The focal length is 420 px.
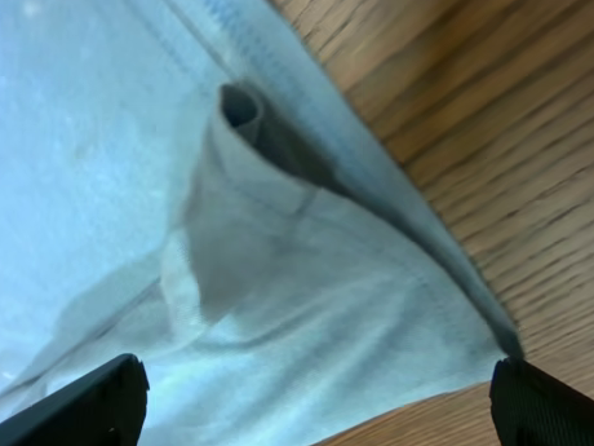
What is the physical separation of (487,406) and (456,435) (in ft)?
0.07

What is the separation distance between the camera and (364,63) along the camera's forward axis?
0.11 metres

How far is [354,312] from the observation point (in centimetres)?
15.1

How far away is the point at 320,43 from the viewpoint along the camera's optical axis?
0.12m

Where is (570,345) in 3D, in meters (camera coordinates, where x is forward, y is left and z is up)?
(0.140, -0.095, -0.043)

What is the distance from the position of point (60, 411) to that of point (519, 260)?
12.6 centimetres

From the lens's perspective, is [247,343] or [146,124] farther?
[247,343]

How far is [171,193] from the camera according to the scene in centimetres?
15.0

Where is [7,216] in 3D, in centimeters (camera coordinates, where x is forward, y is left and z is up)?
(17.5, 11.7, 0.3)

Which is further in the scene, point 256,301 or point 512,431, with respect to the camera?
point 256,301

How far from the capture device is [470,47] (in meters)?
0.11

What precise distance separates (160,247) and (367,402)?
0.10 metres

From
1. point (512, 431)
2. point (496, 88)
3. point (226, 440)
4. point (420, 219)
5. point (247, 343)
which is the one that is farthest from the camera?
point (226, 440)

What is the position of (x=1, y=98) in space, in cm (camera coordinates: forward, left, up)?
(14.8, 10.1, 4.3)

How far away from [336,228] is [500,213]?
0.164ft

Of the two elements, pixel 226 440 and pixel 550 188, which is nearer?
pixel 550 188

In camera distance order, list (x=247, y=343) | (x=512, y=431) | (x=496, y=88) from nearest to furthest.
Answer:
(x=512, y=431), (x=496, y=88), (x=247, y=343)

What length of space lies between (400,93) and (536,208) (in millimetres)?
53

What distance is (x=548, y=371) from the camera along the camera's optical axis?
14.7cm

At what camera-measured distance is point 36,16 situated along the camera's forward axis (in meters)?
0.13

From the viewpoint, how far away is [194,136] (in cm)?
13.7

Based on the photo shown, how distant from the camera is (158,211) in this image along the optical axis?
0.15 m

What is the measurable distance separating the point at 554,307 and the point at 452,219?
0.05 m
